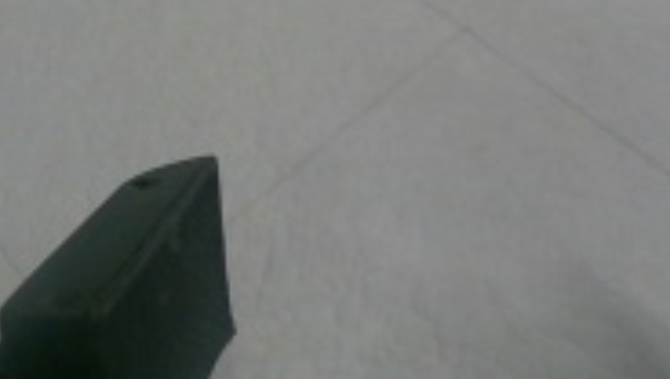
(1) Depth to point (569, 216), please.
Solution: It's roughly 135 mm from the lens.
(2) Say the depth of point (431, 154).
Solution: Roughly 145 mm.
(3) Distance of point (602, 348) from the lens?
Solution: Roughly 123 mm.
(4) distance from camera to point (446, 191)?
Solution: Close to 141 mm.
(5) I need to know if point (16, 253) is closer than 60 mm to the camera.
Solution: Nope.
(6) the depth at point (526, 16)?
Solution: Maybe 158 mm.
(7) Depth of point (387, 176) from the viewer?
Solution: 144 mm.
